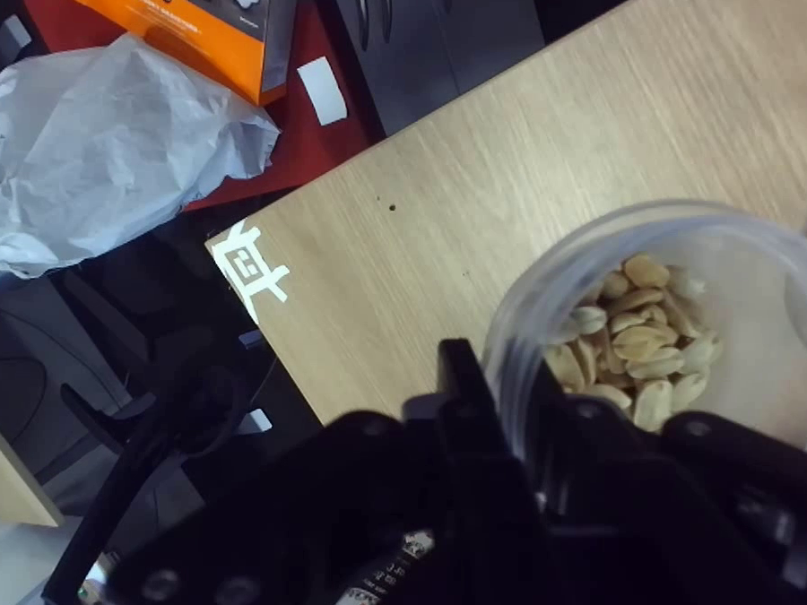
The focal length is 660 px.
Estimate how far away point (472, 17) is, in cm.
104.9
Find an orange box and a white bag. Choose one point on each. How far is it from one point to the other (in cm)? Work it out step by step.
Orange box: at (217, 21), depth ≈ 76.0 cm
White bag: at (113, 132), depth ≈ 77.9 cm
Gap across the image ≈ 17.6 cm
Depth gap = 77.9 - 76.0 = 1.9 cm
Total distance = sqrt(gap across the image^2 + depth gap^2) = sqrt(17.6^2 + 1.9^2) = 17.7 cm
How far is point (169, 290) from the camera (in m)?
1.671
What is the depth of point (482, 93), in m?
0.479
